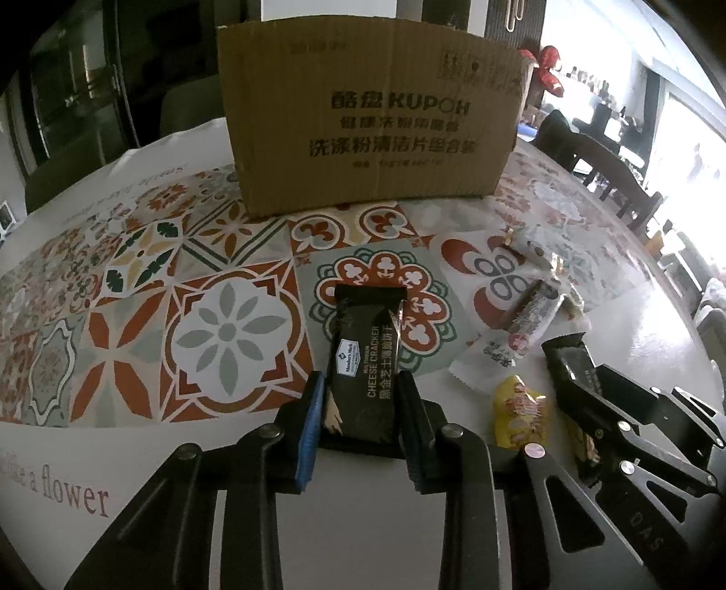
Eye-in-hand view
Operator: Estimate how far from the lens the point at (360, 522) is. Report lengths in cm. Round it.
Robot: 9 centimetres
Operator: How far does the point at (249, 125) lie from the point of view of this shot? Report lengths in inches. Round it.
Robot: 5 inches
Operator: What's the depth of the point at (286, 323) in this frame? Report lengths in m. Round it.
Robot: 0.15 metres
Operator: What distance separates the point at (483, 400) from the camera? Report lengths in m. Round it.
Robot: 0.13 metres
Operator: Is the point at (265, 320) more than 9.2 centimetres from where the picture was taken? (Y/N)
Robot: Y
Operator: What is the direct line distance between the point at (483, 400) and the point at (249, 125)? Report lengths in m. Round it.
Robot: 0.21 metres
